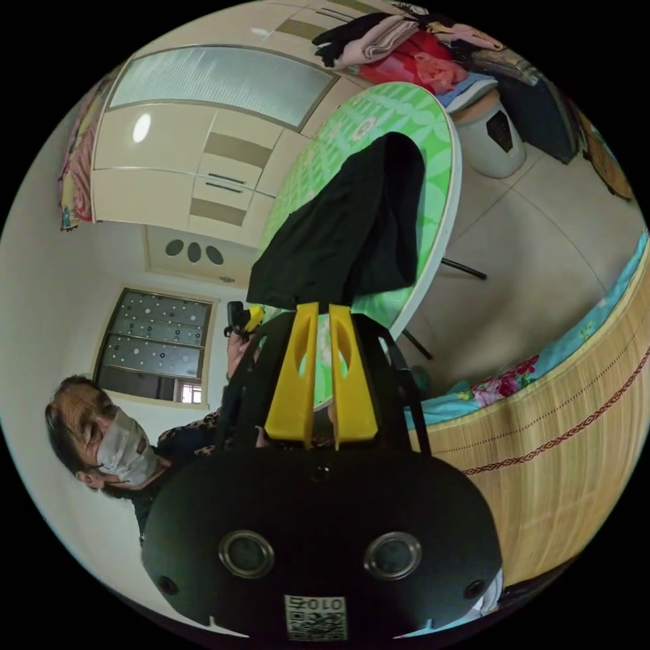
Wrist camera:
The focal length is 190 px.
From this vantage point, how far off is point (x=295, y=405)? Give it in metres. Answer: Roughly 0.069 metres from the viewpoint.
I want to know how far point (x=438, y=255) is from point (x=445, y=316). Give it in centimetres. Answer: About 100.1 centimetres.
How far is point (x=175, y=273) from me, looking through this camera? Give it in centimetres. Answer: 214.2 centimetres or so.
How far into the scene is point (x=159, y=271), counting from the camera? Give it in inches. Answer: Roughly 79.3 inches.
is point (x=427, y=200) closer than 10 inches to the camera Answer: yes
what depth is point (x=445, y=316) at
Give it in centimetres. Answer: Point (x=445, y=316) sits about 95.6 centimetres away.
